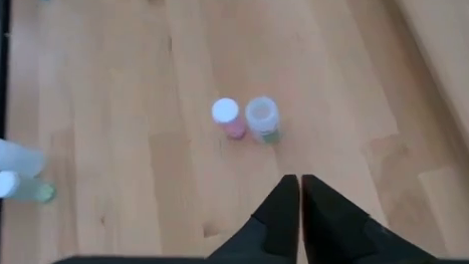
the pink bottle located at 226,115 lateral displacement: Left by 2.0 inches.
TCP to the pink bottle located at 226,115 along tool axis: 8.4 inches.
